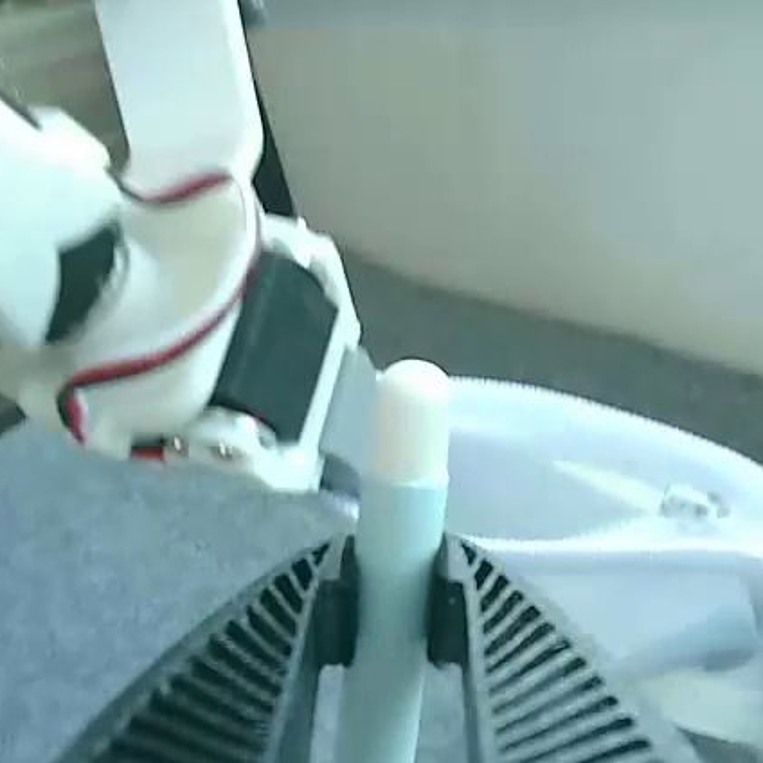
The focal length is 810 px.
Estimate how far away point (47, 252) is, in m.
0.12
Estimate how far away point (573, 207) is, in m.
0.56
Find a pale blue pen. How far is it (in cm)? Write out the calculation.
Position in the image: (393, 513)
Edges: (359, 595), (429, 603)
Size in pixels = √((429 − 359)² + (603 − 595)²) = 70 px
Real size ≈ 1.1 cm
Distance from the camera = focal length × real size ÷ size in pixels = 810 × 1.1 ÷ 70 = 12.7 cm
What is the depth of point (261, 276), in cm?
14.9
